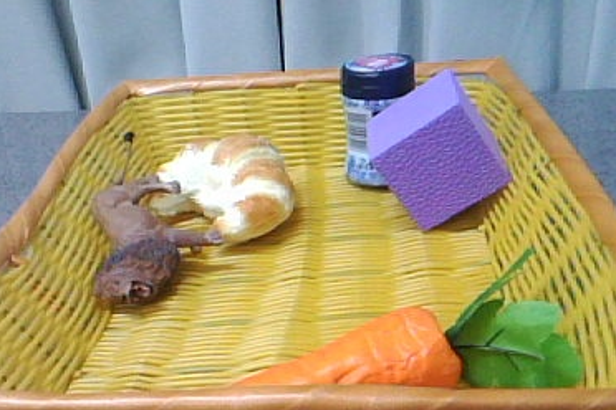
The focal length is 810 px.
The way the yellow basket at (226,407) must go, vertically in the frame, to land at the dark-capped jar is up.
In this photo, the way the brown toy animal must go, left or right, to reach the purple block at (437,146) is right.
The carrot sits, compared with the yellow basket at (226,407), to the right in the photo.
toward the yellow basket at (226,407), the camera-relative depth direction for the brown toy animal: closer
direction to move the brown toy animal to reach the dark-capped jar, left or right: right
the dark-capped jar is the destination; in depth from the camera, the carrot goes farther
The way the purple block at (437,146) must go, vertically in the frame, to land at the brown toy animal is down.
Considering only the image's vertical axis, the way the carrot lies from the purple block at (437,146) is down.
